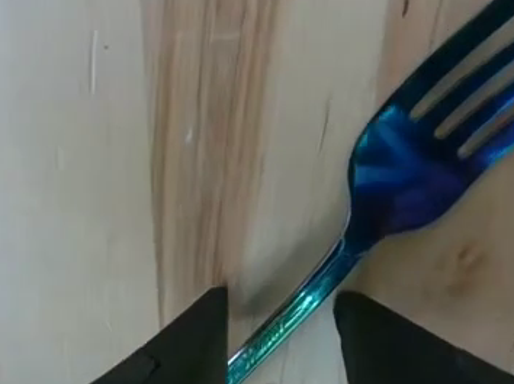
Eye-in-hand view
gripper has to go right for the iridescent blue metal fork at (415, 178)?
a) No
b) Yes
b)
